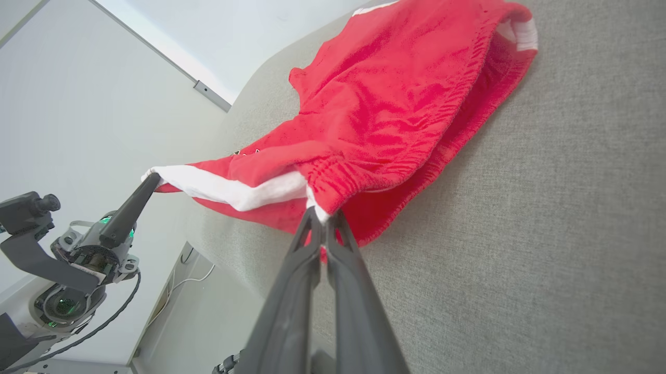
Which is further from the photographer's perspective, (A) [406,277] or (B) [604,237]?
(A) [406,277]

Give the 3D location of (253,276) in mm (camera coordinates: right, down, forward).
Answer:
(-87, 75, 276)

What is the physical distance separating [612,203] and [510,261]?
4.7 centimetres

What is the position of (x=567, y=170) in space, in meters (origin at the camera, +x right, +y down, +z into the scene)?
(0.109, -0.018, 0.116)

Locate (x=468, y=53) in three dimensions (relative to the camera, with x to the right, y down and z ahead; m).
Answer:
(0.086, -0.100, 0.162)

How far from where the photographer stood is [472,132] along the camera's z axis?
0.154 meters

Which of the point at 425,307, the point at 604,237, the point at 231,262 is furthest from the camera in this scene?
the point at 231,262

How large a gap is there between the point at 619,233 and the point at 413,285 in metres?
0.098

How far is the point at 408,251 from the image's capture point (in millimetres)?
167

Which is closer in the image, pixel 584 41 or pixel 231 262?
pixel 584 41

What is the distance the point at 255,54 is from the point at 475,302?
0.956 meters

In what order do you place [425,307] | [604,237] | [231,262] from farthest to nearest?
[231,262], [425,307], [604,237]

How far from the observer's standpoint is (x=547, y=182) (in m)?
0.121

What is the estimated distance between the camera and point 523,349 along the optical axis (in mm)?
115

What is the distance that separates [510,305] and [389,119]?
137 millimetres

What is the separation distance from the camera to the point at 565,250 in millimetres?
112

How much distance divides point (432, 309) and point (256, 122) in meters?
0.366

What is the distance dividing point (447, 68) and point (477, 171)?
0.079 metres

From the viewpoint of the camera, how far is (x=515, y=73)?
147 millimetres

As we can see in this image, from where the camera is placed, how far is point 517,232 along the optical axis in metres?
0.126

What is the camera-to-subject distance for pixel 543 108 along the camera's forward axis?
0.421ft

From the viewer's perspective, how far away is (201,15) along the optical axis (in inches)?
29.27

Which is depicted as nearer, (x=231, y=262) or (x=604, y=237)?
(x=604, y=237)
